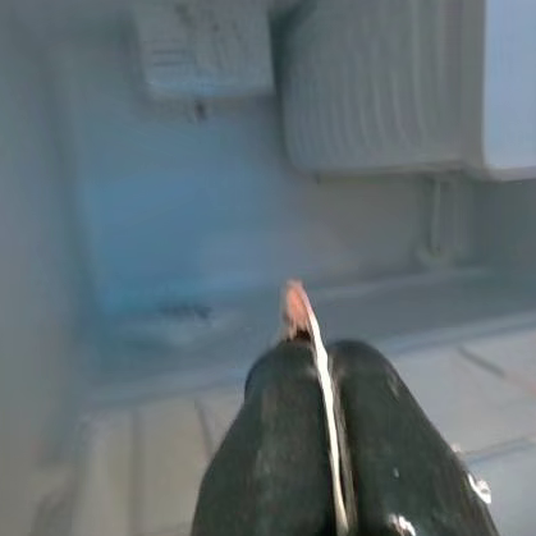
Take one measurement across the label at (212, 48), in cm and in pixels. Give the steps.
Physical span ≈ 7.8 cm
Edges: (141, 53), (270, 45)
Span in pixels = √((270 − 141)² + (53 − 45)²) = 129 px
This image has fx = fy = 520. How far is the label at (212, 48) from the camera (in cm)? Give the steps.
Distance = focal length × physical span / span in pixels = 520 × 7.8 / 129 = 31.4 cm
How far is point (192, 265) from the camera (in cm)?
39.3
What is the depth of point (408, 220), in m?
0.421
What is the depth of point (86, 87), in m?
0.345
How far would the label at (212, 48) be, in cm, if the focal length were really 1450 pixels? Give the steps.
Distance = focal length × physical span / span in pixels = 1450 × 7.8 / 129 = 87.7 cm
